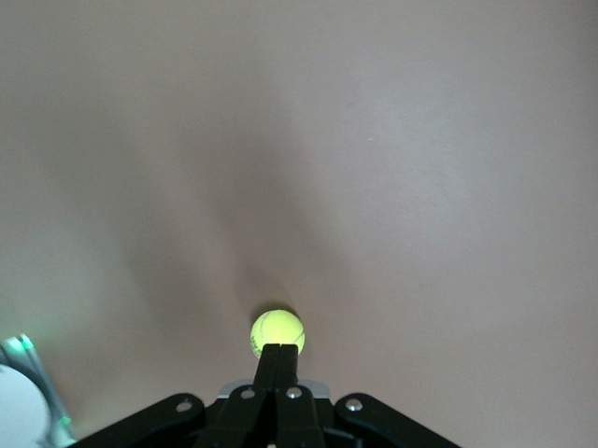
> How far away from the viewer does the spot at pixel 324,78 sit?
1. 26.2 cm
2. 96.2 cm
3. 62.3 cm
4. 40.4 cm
4.
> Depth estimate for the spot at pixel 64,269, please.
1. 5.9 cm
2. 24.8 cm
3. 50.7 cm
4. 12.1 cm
3.
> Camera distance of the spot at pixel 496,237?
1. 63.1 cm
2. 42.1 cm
2.
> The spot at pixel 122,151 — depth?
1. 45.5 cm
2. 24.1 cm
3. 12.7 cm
1.
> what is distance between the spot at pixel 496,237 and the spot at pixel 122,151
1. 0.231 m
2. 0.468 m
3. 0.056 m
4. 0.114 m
2.
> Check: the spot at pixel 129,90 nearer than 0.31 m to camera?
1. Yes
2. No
2.
